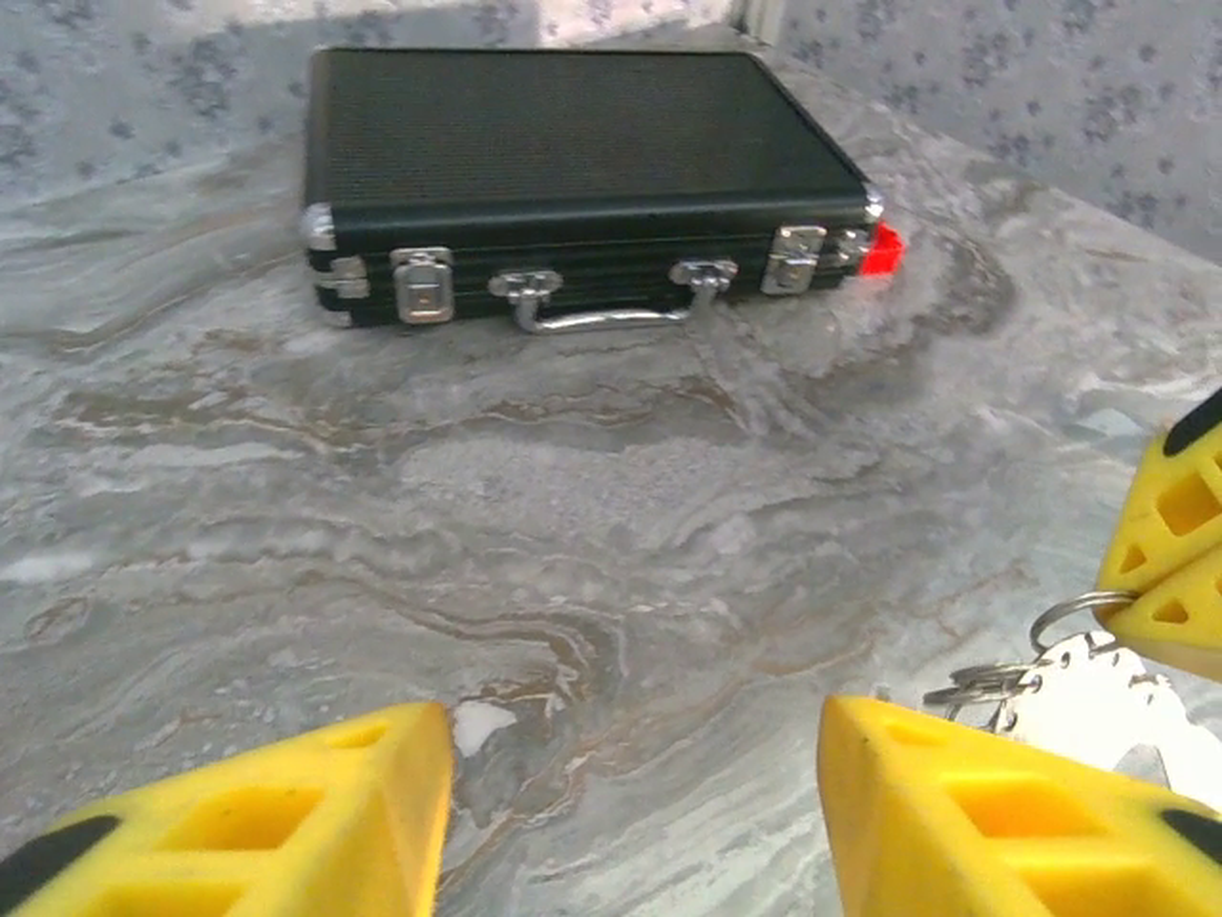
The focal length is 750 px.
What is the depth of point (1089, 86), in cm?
60.5
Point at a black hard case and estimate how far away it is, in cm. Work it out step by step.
Pixel: (596, 167)
Edges: (306, 186), (869, 186)
Size in the image = 869 - 306 = 563 px
True size ≈ 28.5 cm
Depth = focal length × true size / size in the image = 750 × 28.5 / 563 = 38.0 cm
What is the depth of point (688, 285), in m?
0.403
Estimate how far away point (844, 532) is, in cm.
33.5
